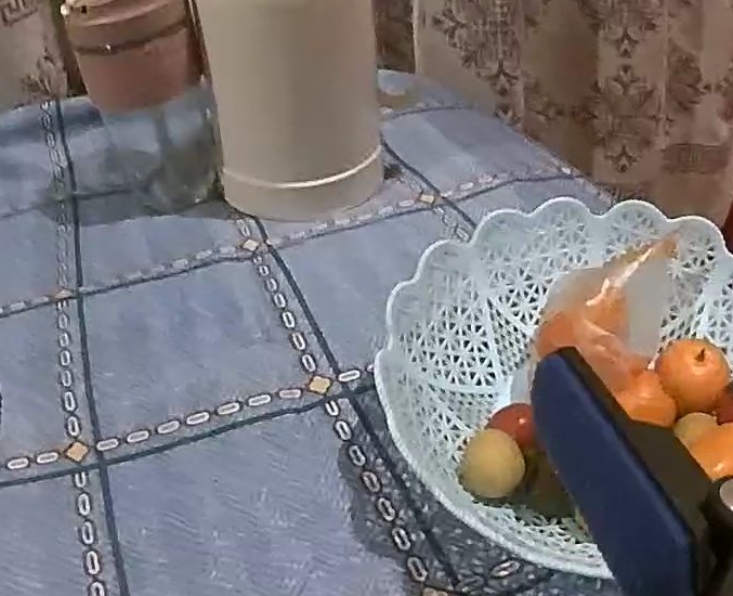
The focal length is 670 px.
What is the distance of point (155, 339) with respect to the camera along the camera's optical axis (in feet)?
1.185

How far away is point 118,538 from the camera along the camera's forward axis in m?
0.270

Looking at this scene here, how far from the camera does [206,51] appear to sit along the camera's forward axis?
0.405 m

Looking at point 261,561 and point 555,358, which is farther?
point 261,561

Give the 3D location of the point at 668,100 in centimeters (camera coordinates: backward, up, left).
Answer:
(-86.6, 26.1, -44.6)

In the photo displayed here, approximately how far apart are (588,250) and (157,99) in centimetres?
28.3

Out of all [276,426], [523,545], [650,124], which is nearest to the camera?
[523,545]

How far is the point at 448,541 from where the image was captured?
268 millimetres

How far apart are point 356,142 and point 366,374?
0.178 meters

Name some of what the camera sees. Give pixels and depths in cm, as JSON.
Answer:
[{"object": "pink lidded cup", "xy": [126, 26], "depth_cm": 36.5}]

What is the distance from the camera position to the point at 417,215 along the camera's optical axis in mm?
446

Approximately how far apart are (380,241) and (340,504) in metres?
0.190

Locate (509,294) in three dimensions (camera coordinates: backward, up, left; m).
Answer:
(-0.351, 0.000, -0.076)

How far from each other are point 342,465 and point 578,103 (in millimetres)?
666

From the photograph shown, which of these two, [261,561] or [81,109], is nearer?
[261,561]

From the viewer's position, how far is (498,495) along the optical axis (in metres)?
0.261

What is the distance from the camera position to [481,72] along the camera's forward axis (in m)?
0.669

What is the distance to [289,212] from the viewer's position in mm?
453
